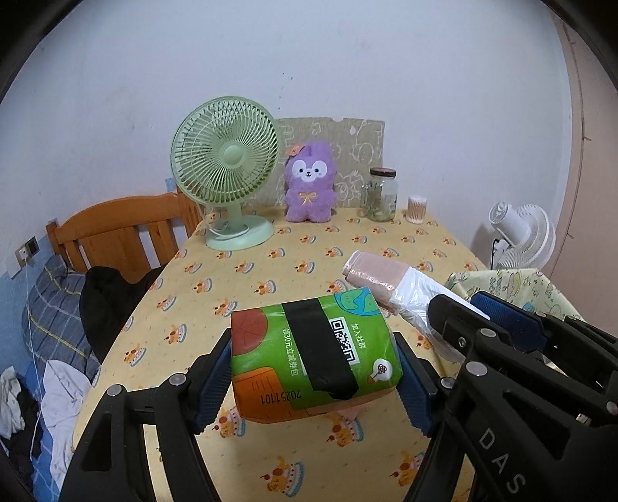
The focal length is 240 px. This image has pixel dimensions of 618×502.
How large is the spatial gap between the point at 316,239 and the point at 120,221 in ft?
2.387

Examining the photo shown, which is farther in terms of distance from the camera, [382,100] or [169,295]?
[382,100]

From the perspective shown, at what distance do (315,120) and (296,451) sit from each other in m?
0.711

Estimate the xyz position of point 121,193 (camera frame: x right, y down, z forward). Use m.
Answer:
(-0.682, -0.274, 0.617)

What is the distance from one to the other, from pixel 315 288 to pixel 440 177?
1.998ft

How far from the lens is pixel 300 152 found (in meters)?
0.588

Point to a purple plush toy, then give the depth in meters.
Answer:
[309, 184], 0.576 meters

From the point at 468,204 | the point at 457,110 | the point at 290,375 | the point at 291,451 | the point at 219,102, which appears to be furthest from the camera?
the point at 468,204

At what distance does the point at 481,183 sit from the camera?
0.668 metres

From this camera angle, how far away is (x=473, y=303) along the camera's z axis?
4.66 inches

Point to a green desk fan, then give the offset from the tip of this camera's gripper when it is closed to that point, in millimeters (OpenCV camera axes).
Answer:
(226, 182), offset (-155, -195, 263)

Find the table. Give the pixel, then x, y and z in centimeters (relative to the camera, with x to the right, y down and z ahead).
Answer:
(309, 247), at (-0.5, -4.8, 50.7)

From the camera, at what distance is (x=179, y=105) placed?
1.642 ft

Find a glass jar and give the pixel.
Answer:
[382,189]

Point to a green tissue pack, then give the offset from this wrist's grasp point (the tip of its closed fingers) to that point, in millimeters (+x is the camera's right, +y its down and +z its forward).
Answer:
(314, 353), offset (1, 0, -37)

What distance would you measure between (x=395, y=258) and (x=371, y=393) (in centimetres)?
40.7

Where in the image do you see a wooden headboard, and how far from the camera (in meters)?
(120, 228), 0.664 meters

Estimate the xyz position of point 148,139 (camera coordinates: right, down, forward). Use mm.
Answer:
(-518, -416, 539)

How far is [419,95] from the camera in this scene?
1.702 feet

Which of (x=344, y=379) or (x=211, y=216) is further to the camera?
(x=211, y=216)

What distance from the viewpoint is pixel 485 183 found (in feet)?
2.195

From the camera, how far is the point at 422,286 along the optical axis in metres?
0.122

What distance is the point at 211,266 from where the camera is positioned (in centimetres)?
45.5
